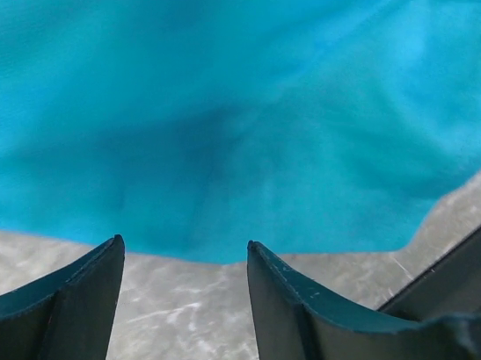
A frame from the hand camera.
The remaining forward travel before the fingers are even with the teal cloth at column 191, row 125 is 4.7 centimeters.
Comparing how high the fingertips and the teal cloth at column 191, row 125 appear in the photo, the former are lower.
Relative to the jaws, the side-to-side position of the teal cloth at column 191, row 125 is 0.2 centimeters right.
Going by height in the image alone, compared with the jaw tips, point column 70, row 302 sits lower.
